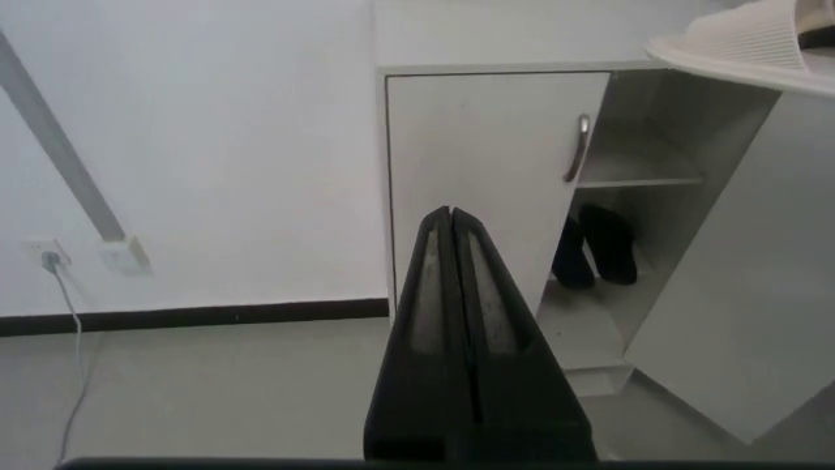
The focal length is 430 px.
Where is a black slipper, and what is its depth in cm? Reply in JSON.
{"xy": [607, 229], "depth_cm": 81.9}
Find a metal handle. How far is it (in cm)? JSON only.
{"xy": [583, 119], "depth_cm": 46.8}
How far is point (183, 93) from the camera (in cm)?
68.3
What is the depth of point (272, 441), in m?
0.857
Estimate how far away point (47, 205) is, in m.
0.802
